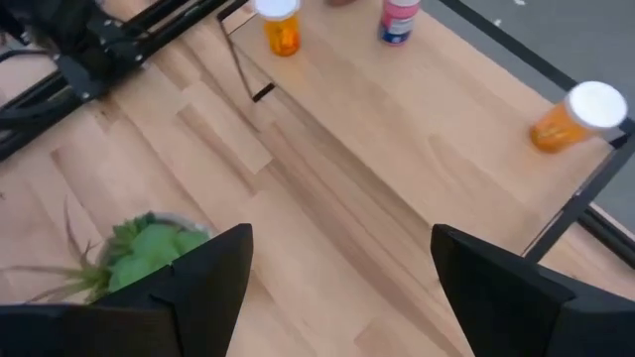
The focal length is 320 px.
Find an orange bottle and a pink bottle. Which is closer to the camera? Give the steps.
Orange bottle: at (591, 110), depth ≈ 27.4 cm
Pink bottle: at (393, 30), depth ≈ 35.9 cm
Comparison: 27.4 < 35.9
Closer: orange bottle
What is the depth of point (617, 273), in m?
0.43
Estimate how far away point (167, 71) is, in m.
0.57
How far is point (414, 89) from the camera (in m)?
0.36
